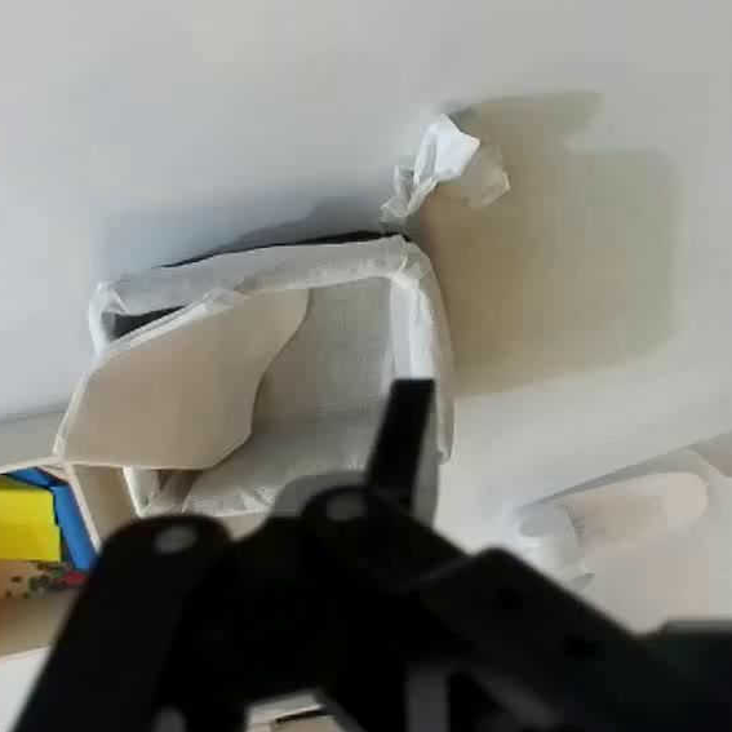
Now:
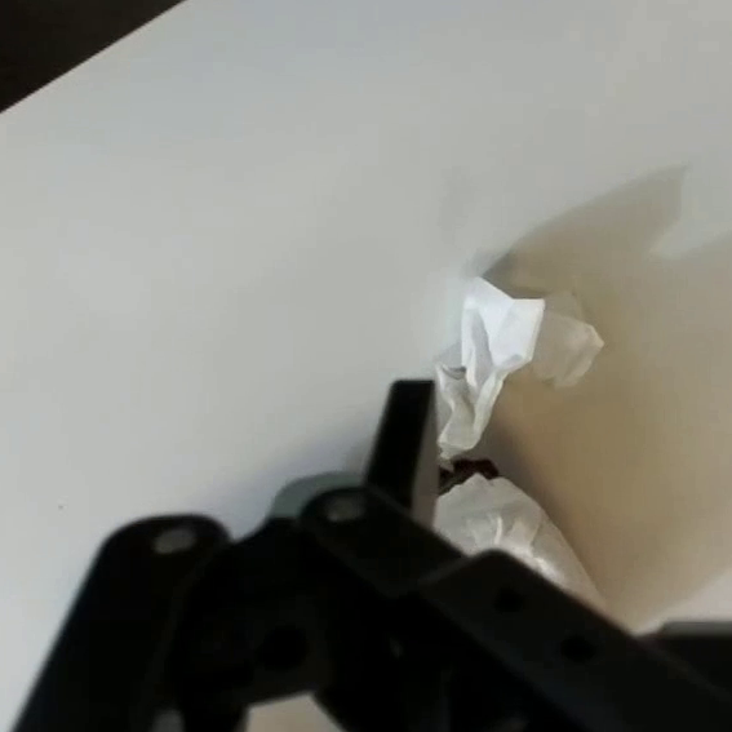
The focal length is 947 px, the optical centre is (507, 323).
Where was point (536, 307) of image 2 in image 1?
[474, 143]
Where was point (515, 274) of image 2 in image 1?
[468, 122]
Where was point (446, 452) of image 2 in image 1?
[385, 216]
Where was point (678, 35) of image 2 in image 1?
[627, 4]
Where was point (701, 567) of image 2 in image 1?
[523, 371]
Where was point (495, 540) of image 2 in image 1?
[398, 268]
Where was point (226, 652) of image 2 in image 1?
on the gripper
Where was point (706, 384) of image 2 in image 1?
[569, 246]
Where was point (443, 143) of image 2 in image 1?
[450, 18]
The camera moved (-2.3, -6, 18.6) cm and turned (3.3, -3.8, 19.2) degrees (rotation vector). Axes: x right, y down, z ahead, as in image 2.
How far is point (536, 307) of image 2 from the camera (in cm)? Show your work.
Match in image 1: (474, 143)
Lens distortion: small
With the camera's turn undone = (474, 143) rotated by (-3.3, 3.8, -19.2) degrees = (488, 208)
Disparity in y = 208 - 307 = -99 px
Pixels from centre = 208 - 323 = -115 px
Depth = (focal length × move down - pixels from centre × move ahead) / disparity = (947 × (-6) - (-115) × 18.6) / (-99) = (-5682 - (-2139)) / (-99) = -3543 / (-99) = 35.8 cm
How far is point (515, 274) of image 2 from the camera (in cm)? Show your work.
Match in image 1: (468, 122)
Lens distortion: small
With the camera's turn undone = (468, 122) rotated by (-3.3, 3.8, -19.2) degrees = (476, 191)
Disparity in y = 191 - 274 = -83 px
Pixels from centre = 191 - 323 = -132 px
Depth = (focal length × move down - pixels from centre × move ahead) / disparity = (947 × (-6) - (-132) × 18.6) / (-83) = (-5682 - (-2455.2)) / (-83) = -3226.8 / (-83) = 38.9 cm
